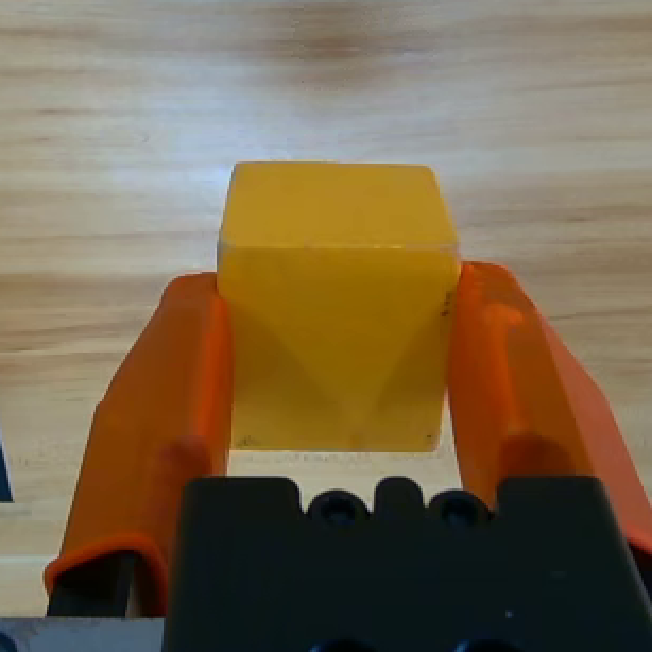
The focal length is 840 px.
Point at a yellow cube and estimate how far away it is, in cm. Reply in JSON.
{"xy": [338, 253], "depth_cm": 13.2}
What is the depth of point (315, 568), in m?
0.073
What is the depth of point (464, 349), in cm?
13.0
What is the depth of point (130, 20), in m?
0.253
